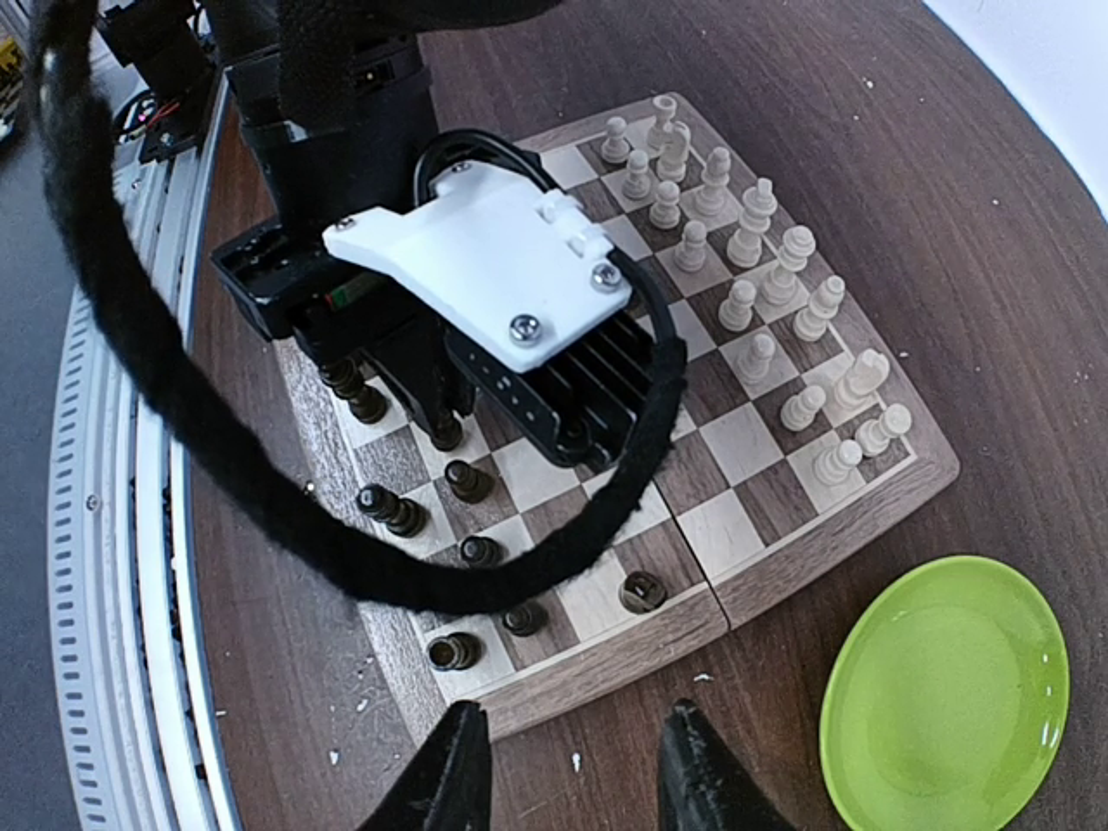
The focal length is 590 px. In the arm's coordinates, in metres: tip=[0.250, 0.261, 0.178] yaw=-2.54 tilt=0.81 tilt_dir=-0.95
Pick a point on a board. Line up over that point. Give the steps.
Board: at (736, 527)
Going straight down, the gripper lands at: (581, 681)
Error right in the image ≈ 0.069 m
Error up in the image ≈ 0.062 m
Image right, in the arm's axes = (cos(yaw), sin(yaw)) = (cos(-2.54), sin(-2.54)) = (-0.824, -0.566)
Image up, in the arm's axes = (-sin(yaw), cos(yaw)) = (0.566, -0.824)
Move = error right × image right + error up × image up = 0.069 × (-0.824, -0.566) + 0.062 × (0.566, -0.824) = (-0.022, -0.090) m
New position = tip + move = (0.250, 0.261) + (-0.022, -0.090) = (0.228, 0.171) m
Length of the move = √((-0.022)² + (-0.090)²) = 0.093 m
Lined up already (within 0.02 m)? 0.093 ≥ 0.02, so no
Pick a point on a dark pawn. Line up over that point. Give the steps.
Dark pawn: at (471, 483)
Going straight down, the gripper lands at: (581, 681)
Error right in the image ≈ -0.043 m
Error up in the image ≈ 0.082 m
Image right, in the arm's axes = (cos(yaw), sin(yaw)) = (cos(-2.54), sin(-2.54)) = (-0.824, -0.566)
Image up, in the arm's axes = (-sin(yaw), cos(yaw)) = (0.566, -0.824)
Move = error right × image right + error up × image up = -0.043 × (-0.824, -0.566) + 0.082 × (0.566, -0.824) = (0.082, -0.043) m
New position = tip + move = (0.250, 0.261) + (0.082, -0.043) = (0.332, 0.218) m
Length of the move = √(0.082² + (-0.043)²) = 0.093 m
Lined up already (within 0.02 m)? 0.093 ≥ 0.02, so no
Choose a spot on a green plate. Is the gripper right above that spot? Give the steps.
Green plate: at (947, 688)
Going straight down, the gripper lands at: (581, 681)
Error right in the image ≈ 0.182 m
Error up in the image ≈ -0.027 m
Image right, in the arm's axes = (cos(yaw), sin(yaw)) = (cos(-2.54), sin(-2.54)) = (-0.824, -0.566)
Image up, in the arm's axes = (-sin(yaw), cos(yaw)) = (0.566, -0.824)
Move = error right × image right + error up × image up = 0.182 × (-0.824, -0.566) + (-0.027) × (0.566, -0.824) = (-0.165, -0.081) m
New position = tip + move = (0.250, 0.261) + (-0.165, -0.081) = (0.085, 0.180) m
Length of the move = √((-0.165)² + (-0.081)²) = 0.184 m
Lined up (within 0.02 m)? 0.184 ≥ 0.02, so no
